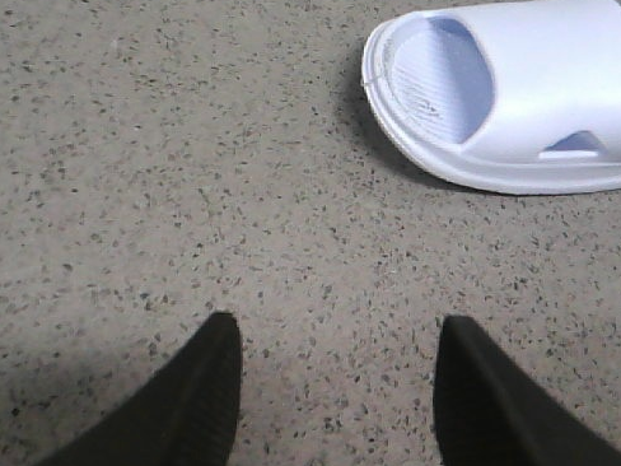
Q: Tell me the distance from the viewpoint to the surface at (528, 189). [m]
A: ~0.273 m
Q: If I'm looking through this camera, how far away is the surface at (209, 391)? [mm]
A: ~88 mm
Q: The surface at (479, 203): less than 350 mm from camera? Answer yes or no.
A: yes
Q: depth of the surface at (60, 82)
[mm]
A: ~240 mm
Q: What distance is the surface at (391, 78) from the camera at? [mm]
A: ~253 mm
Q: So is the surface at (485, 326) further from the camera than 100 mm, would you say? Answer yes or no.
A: yes
